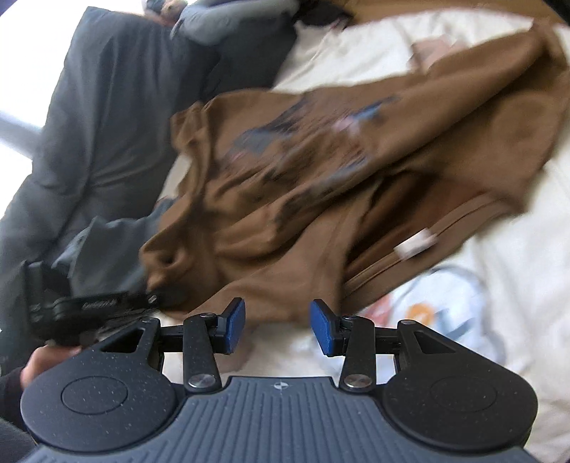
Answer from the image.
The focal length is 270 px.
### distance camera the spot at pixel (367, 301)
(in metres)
It's roughly 0.208 metres from the lens.

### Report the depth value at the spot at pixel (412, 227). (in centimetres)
20.7 centimetres.

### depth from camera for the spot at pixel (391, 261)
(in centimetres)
Maybe 20.6 centimetres.

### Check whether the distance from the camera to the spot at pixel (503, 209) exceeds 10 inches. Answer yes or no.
No

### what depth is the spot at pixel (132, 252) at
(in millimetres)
Roughly 444 millimetres from the viewpoint.

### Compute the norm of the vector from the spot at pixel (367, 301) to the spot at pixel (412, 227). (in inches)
Around 2.9 inches, point to point.

